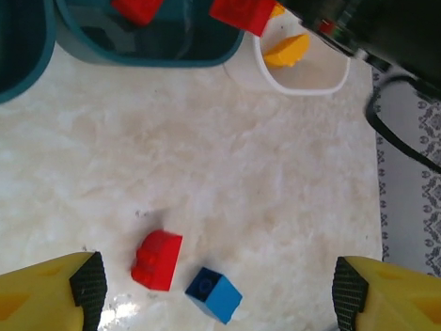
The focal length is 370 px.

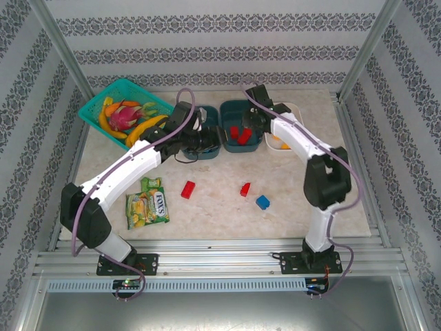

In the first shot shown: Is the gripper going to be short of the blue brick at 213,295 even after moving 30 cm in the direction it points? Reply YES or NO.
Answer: NO
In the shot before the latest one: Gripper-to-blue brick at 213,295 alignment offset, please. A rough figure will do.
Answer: The offset is 0 cm left and 21 cm down.
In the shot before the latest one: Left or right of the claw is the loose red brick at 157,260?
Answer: My answer: left.
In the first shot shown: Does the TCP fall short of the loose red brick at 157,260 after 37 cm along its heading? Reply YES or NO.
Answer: NO
